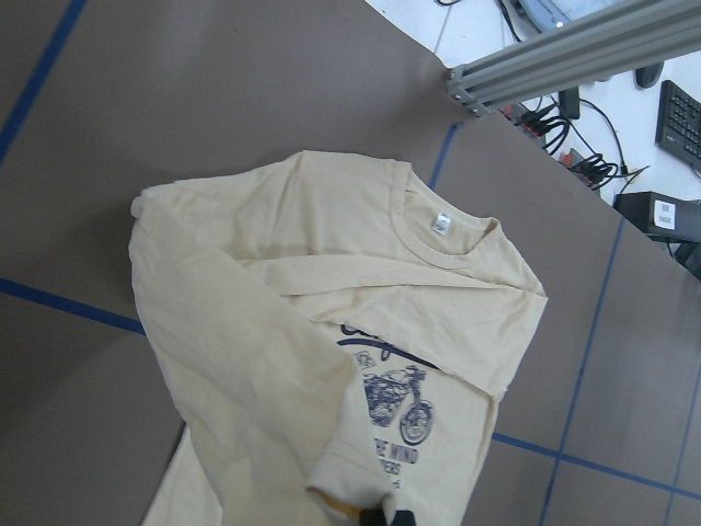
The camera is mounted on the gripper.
**Question:** which one is more distant point (300,322) or point (594,261)
**Answer:** point (594,261)

**Question:** If I'm looking through this camera, how far away is point (230,21)?
**Answer:** 472 millimetres

**Question:** Point (642,204) — depth?
**Answer:** 977 millimetres

